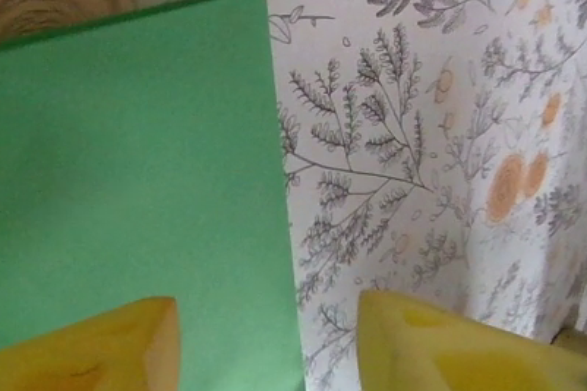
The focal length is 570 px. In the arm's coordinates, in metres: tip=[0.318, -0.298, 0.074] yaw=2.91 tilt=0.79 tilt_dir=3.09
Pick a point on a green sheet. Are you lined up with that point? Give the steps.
Green sheet: pixel (40, 183)
Going straight down, the gripper lands at: (113, 218)
Error right in the image ≈ -0.015 m
Error up in the image ≈ 0.013 m
Image right, in the arm's axes = (cos(yaw), sin(yaw)) = (cos(2.91), sin(2.91)) = (-0.973, 0.230)
Image up, in the arm's axes = (-sin(yaw), cos(yaw)) = (-0.230, -0.973)
Move = error right × image right + error up × image up = -0.015 × (-0.973, 0.230) + 0.013 × (-0.230, -0.973) = (0.012, -0.016) m
Target = tip + move = (0.318, -0.298) + (0.012, -0.016) = (0.330, -0.314) m
Length of the move = √(0.012² + (-0.016)²) = 0.02000 m
Lined up (within 0.02 m)? 0.02000 ≥ 0.02, so no
